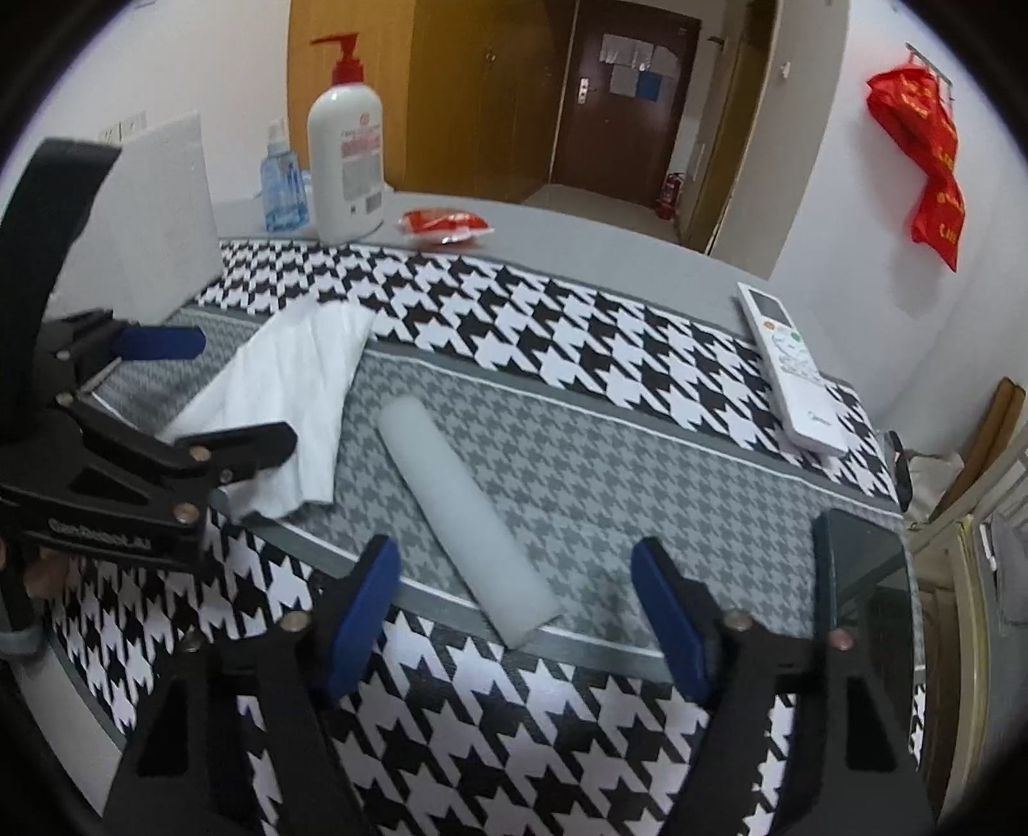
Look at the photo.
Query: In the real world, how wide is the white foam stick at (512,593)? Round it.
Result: 2 cm.
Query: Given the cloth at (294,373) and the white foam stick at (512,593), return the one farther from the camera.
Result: The cloth.
